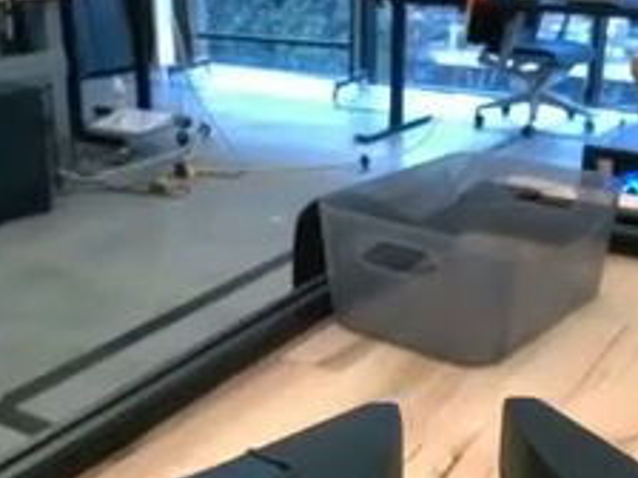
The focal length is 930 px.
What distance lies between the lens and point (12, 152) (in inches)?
140.97

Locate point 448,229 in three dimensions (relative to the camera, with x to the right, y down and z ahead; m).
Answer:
(0.105, -0.007, 0.738)

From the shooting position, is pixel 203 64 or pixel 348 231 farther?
pixel 203 64

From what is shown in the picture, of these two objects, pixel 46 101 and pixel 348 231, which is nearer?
pixel 348 231

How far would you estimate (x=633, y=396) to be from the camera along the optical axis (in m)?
0.51

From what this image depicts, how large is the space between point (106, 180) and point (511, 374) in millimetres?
3664

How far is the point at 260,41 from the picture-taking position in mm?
5430

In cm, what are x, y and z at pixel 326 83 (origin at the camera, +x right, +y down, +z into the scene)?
(4.9, -87.9, 531.9)

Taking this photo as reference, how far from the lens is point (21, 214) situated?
3.66 metres

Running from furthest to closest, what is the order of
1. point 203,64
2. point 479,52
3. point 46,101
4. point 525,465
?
point 203,64 → point 479,52 → point 46,101 → point 525,465

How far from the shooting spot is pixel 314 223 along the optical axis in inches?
27.32

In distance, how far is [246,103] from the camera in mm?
5483

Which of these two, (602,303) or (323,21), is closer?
(602,303)

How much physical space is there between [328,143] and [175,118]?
78.2 cm

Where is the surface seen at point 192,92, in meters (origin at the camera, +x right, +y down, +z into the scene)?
(-0.731, -0.851, 5.483)

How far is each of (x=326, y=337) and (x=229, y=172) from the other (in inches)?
150.22

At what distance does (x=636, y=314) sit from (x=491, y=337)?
146 mm

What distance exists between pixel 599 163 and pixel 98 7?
9.105 feet

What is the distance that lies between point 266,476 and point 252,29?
5.51m

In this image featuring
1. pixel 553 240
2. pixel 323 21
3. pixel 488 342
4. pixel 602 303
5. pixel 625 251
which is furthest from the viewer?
pixel 323 21

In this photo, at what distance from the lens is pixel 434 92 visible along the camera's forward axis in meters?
5.08

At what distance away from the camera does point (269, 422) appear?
48.9cm

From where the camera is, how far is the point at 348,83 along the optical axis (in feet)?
17.23
